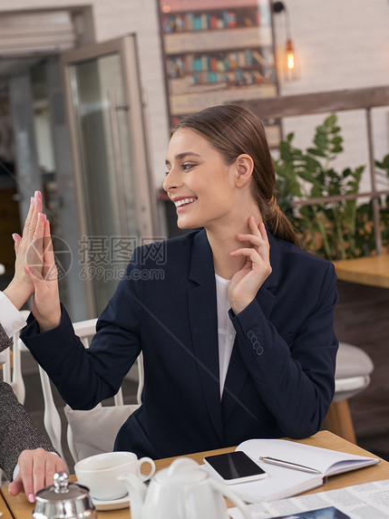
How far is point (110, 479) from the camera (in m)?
1.044
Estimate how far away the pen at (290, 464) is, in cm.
111.9
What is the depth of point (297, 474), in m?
1.101
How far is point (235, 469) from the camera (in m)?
1.116
